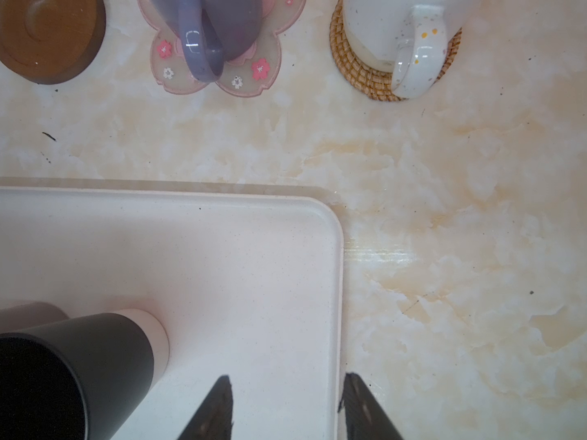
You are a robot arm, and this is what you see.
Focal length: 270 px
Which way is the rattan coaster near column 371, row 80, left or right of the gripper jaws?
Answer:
Looks like right.
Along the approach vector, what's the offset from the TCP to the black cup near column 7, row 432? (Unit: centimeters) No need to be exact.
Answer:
3 centimeters in the pointing direction.
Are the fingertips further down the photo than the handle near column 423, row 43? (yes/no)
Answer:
Yes.
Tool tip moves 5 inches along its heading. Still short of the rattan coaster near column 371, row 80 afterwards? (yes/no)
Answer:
Yes.
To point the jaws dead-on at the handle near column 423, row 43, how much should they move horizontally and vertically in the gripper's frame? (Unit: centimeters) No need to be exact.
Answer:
Move 7 centimeters to the right and 11 centimeters up.
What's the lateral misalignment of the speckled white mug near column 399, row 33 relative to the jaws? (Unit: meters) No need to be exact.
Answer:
About 0.07 meters to the right.
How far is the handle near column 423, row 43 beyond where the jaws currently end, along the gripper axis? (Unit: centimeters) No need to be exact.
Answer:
Estimated 11 centimeters.
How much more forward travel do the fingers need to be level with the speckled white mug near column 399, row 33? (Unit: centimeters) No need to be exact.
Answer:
I'd say 14 centimeters.
